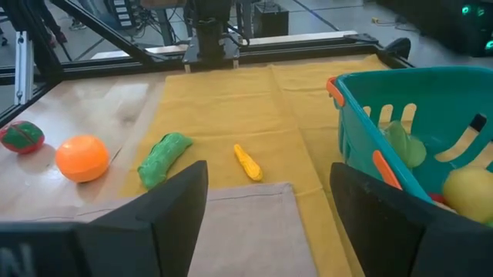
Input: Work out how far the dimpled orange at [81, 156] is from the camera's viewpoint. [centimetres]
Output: Around 28.0 centimetres.
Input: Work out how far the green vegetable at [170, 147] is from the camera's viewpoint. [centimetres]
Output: Around 30.6 centimetres.
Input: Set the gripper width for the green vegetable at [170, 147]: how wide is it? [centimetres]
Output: Just about 2.8 centimetres.
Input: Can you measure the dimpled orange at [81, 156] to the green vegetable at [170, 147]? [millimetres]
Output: About 98 millimetres, straight-line.
